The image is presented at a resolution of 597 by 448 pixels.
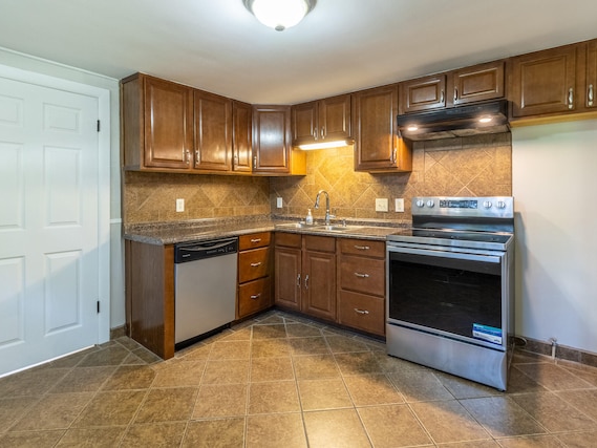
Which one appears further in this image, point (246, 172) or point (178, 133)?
point (246, 172)

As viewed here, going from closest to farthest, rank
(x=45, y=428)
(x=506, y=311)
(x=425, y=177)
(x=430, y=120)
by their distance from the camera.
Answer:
(x=45, y=428) → (x=506, y=311) → (x=430, y=120) → (x=425, y=177)

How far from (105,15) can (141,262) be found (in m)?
1.67

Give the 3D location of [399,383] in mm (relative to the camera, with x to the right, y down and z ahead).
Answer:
(631, 1002, 2162)

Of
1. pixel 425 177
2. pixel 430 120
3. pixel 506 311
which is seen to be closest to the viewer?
pixel 506 311

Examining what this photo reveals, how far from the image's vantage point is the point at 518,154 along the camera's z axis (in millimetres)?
2574

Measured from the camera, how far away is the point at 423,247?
234cm

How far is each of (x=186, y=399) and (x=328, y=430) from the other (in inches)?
33.4

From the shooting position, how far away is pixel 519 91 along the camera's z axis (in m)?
2.33

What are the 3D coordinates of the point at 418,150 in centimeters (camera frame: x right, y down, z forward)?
(106, -65, 305)

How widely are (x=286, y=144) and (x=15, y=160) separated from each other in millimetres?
2238

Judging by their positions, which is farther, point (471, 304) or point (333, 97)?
point (333, 97)

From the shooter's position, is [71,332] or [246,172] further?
[246,172]

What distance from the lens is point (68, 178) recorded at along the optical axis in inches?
97.4

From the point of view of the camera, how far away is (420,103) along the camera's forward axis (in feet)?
8.91

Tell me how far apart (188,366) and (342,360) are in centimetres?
108

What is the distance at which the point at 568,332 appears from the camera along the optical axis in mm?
2472

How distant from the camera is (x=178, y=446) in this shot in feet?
5.26

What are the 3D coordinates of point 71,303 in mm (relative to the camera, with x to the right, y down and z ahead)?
(-1712, 601, 2545)

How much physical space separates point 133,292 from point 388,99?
264 centimetres

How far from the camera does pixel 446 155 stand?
114 inches

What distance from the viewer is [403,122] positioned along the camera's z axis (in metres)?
2.63

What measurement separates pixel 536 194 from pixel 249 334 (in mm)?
2475
